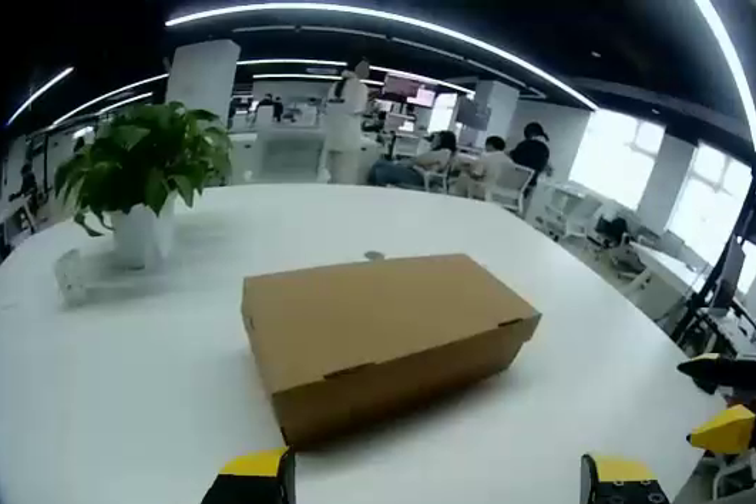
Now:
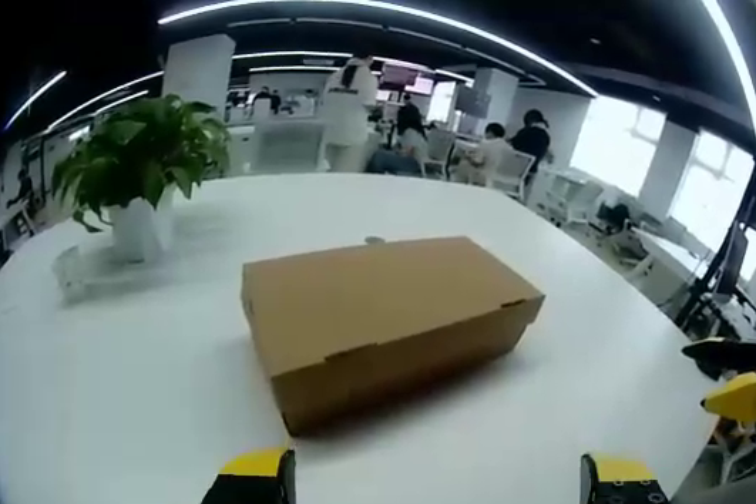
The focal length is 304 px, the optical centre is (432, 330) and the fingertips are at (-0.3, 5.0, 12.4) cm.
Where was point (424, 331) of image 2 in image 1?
[423, 349]
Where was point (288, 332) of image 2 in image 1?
[289, 348]
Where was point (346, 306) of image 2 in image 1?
[346, 324]
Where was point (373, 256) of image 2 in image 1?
[373, 273]
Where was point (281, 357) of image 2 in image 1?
[282, 373]
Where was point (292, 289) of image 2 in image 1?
[293, 305]
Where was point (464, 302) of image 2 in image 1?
[463, 319]
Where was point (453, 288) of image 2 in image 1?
[451, 306]
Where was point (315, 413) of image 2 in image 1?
[314, 428]
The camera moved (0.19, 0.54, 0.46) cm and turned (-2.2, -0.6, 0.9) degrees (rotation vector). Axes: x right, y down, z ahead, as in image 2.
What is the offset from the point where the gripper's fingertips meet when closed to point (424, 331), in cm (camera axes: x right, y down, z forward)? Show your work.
Same point in image 1: (423, 349)
Lens distortion: small
Without the rotation = (423, 349) rotated by (2.2, 0.6, -0.9) degrees = (426, 337)
Shift in y = 337 - 331 = 6 px, too small to triangulate
Depth by eye: about 24.2 cm
Right of the camera = (x - centre x) * depth / focal length = (424 - 432) * 24.2 / 304 = -0.6 cm
Down from the camera = (y - centre y) * depth / focal length = (331 - 330) * 24.2 / 304 = 0.1 cm
From the fingertips = (right, down, depth) - fingertips = (-0.6, 0.1, 24.2) - (-0.3, 5.0, 12.4) = (-0.3, -4.9, 11.8) cm
Between the fingers? no
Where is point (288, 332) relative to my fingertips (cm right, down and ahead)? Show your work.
Same point in image 1: (289, 348)
Lens distortion: small
Without the rotation = (289, 348) rotated by (2.2, 0.6, -0.9) degrees = (293, 338)
Shift in y = 338 - 332 = 6 px, too small to triangulate
Depth by eye: about 20.6 cm
Right of the camera: about -10.6 cm
Down from the camera: about 0.1 cm
From the fingertips = (right, down, depth) - fingertips = (-10.6, 0.1, 20.6) - (-0.3, 5.0, 12.4) = (-10.3, -4.9, 8.2) cm
Between the fingers? no
